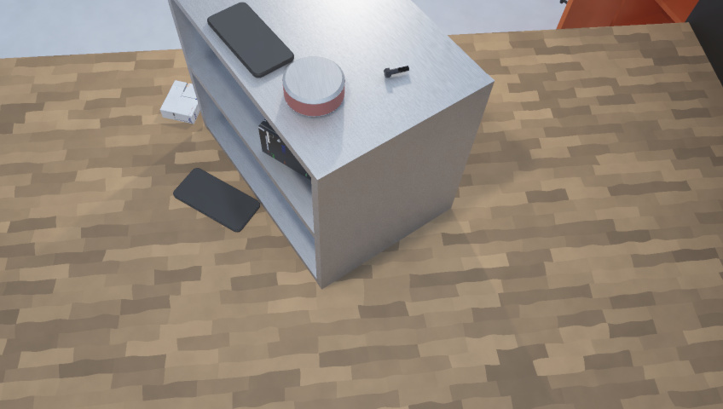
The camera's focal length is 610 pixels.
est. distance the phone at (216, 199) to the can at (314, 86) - 0.45m
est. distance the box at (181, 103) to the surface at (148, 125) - 0.08m
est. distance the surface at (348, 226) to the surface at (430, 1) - 1.75m
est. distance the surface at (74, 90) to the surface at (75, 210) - 0.30m
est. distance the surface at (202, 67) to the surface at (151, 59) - 0.33m
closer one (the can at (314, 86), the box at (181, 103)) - the can
